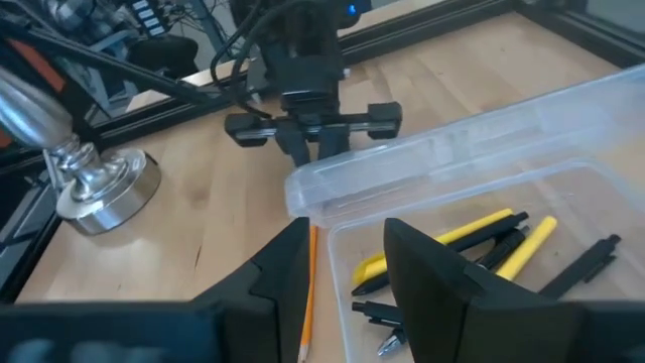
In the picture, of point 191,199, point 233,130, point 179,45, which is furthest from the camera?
point 179,45

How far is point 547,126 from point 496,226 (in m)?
0.13

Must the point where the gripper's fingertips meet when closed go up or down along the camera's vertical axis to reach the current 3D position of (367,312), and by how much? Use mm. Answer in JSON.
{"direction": "down", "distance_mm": 76}

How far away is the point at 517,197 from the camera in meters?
0.28

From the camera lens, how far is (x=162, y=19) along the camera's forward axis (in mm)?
1802

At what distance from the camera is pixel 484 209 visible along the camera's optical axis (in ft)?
0.93

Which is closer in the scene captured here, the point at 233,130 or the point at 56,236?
the point at 233,130

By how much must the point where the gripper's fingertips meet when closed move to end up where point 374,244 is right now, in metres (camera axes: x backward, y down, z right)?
(-0.181, 0.036, 0.035)

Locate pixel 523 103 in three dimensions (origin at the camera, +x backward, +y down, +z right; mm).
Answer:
(-145, -35, 90)

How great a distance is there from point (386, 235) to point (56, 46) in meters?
0.57

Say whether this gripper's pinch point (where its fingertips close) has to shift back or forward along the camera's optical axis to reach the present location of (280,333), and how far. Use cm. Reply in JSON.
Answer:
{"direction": "back", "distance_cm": 4.6}

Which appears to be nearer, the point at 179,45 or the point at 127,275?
the point at 127,275

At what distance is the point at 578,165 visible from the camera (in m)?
0.29

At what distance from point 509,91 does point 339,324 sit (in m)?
0.33

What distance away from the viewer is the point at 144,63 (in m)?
2.11

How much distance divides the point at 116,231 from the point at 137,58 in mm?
2086

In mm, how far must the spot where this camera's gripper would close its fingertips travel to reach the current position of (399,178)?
51

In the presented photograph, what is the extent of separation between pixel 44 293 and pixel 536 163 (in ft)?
1.77

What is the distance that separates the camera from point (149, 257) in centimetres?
36.0

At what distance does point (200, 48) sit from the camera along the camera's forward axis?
99.50 inches

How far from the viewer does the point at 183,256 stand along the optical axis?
1.136 feet

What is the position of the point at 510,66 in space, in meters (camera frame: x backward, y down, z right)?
(-0.416, -0.150, 0.241)

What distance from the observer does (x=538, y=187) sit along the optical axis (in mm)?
284

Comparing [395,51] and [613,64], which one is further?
[395,51]

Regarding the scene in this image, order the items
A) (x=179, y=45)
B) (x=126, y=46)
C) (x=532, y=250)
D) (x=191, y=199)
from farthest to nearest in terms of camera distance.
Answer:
1. (x=179, y=45)
2. (x=126, y=46)
3. (x=191, y=199)
4. (x=532, y=250)

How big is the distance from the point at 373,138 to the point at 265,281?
12.46 inches

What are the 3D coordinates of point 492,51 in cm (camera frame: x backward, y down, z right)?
(-45.0, -18.1, 23.5)
